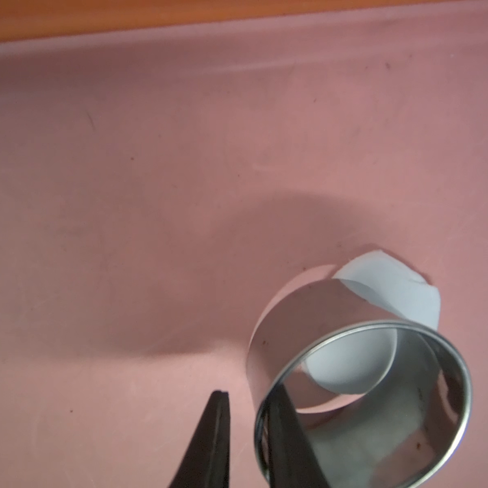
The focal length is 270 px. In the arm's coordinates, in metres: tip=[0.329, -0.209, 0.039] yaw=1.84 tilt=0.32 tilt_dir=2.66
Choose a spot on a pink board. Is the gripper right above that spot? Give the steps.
Pink board: pixel (86, 195)
Spot straight below the gripper: (218, 359)
Error right in the picture: about -0.043 m
Error up in the picture: about 0.065 m
Picture right, in the arm's axes = (cos(yaw), sin(yaw)) = (cos(1.84), sin(1.84)) = (-0.266, 0.964)
Picture up, in the arm's axes = (-sin(yaw), cos(yaw)) = (-0.964, -0.266)
Move = error right * picture right + error up * picture up = -0.043 * (-0.266, 0.964) + 0.065 * (-0.964, -0.266) = (-0.051, -0.059) m
Target = tip + move = (0.329, -0.209) + (-0.051, -0.059) = (0.278, -0.268) m
Length of the move = sqrt((-0.051)^2 + (-0.059)^2) = 0.078 m
Lined up (within 0.02 m)? 0.078 >= 0.02, so no
